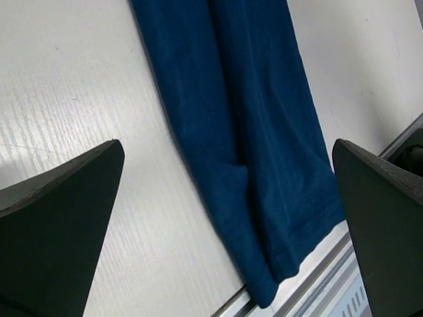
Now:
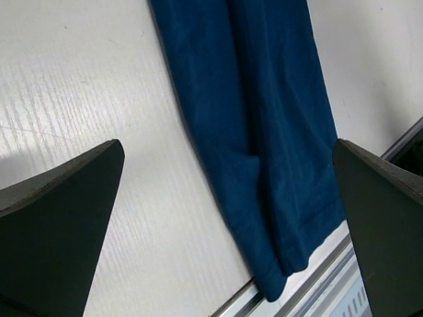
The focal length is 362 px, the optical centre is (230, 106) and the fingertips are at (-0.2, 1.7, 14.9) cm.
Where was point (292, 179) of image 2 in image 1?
[281, 187]
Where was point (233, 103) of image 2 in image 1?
[220, 115]
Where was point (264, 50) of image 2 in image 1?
[248, 64]
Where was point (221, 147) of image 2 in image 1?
[209, 158]
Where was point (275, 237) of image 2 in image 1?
[265, 244]
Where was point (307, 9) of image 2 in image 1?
[291, 23]
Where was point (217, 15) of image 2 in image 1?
[202, 32]
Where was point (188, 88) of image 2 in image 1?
[176, 102]
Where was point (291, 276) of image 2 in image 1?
[283, 283]
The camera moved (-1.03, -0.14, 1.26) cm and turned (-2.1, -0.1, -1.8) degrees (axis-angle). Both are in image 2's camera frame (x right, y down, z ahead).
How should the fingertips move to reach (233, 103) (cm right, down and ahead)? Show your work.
Match in image 1: (220, 115)
Lens distortion: small
With the camera's turn undone = (220, 115) rotated by (2.1, 0.1, 1.8) degrees = (221, 101)
Parallax in x = 221 − 233 = -12 px
Pixels from centre = 221 − 230 = -9 px
Depth = (focal length × move right − pixels from centre × move ahead) / parallax = (362 × (-1.03) − (-9) × 1.26) / (-12) = (-372.86 − (-11.34)) / (-12) = -361.52 / (-12) = 30.1 cm
Right of the camera = (x − centre x) × depth / focal length = (233 − 230) × 30.1 / 362 = 0.2 cm
Down from the camera = (y − centre y) × depth / focal length = (103 − 106) × 30.1 / 362 = -0.2 cm
Offset = (right, down, depth) − fingertips = (0.2, -0.2, 30.1) − (-0.2, 1.7, 14.9) = (0.4, -1.9, 15.2) cm
Between the fingers? no
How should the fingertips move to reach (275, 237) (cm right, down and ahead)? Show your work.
Match in image 1: (265, 244)
Lens distortion: small
With the camera's turn undone = (265, 244) rotated by (2.1, 0.1, 1.8) degrees = (261, 230)
Parallax in x = 261 − 275 = -14 px
Pixels from centre = 261 − 230 = 31 px
Depth = (focal length × move right − pixels from centre × move ahead) / parallax = (362 × (-1.03) − 31 × 1.26) / (-14) = (-372.86 − 39.06) / (-14) = -411.92 / (-14) = 29.4 cm
Right of the camera = (x − centre x) × depth / focal length = (275 − 230) × 29.4 / 362 = 3.7 cm
Down from the camera = (y − centre y) × depth / focal length = (237 − 106) × 29.4 / 362 = 10.6 cm
Offset = (right, down, depth) − fingertips = (3.7, 10.6, 29.4) − (-0.2, 1.7, 14.9) = (3.9, 8.9, 14.5) cm
Between the fingers? no
